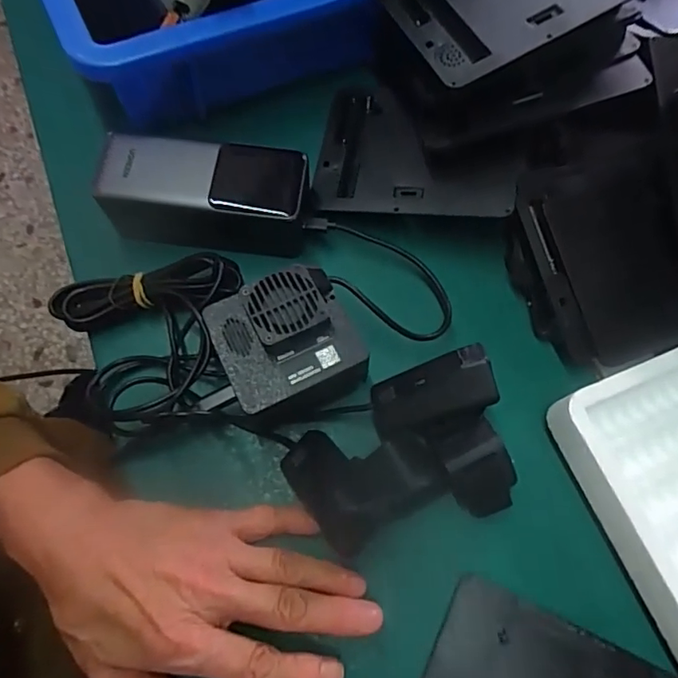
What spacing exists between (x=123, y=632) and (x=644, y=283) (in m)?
0.364

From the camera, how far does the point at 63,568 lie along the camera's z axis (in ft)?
0.841

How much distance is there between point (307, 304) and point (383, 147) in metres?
0.148

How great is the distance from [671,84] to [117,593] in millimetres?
417

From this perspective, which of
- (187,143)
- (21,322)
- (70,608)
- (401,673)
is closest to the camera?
(70,608)

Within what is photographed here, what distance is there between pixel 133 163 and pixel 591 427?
0.310m

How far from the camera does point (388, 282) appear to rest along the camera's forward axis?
14.37 inches

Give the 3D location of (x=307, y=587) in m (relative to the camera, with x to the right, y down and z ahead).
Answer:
(-0.016, 0.129, 0.273)

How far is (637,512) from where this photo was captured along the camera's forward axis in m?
0.278

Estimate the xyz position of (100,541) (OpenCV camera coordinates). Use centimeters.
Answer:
(-12.0, 10.2, 26.5)

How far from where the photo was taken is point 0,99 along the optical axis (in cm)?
138.3

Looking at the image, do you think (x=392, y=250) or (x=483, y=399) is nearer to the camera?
(x=483, y=399)

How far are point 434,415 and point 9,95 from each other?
1580 millimetres

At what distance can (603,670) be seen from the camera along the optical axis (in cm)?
28.1

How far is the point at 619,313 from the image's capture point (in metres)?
0.365

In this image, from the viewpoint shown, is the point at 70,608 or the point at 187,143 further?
the point at 187,143

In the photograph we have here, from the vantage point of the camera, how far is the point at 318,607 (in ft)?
0.879

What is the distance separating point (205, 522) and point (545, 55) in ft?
1.061

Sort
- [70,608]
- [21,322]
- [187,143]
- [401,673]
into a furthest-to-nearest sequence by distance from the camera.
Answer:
[21,322] → [187,143] → [401,673] → [70,608]

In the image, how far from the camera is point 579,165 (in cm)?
34.3

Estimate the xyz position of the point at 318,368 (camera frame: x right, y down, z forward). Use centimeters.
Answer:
(-1.1, 1.6, 28.7)

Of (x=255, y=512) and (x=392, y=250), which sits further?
(x=392, y=250)

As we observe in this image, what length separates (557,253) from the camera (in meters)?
0.345
